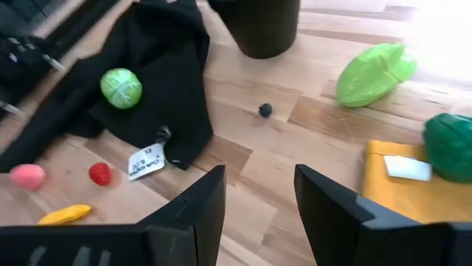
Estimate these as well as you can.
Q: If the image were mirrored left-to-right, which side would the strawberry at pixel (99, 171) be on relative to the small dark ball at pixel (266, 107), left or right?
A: Right.
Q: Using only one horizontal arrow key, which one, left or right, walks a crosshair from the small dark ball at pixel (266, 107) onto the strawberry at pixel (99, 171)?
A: Left.
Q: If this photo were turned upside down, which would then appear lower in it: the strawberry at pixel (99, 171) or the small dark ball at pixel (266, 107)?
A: The small dark ball.
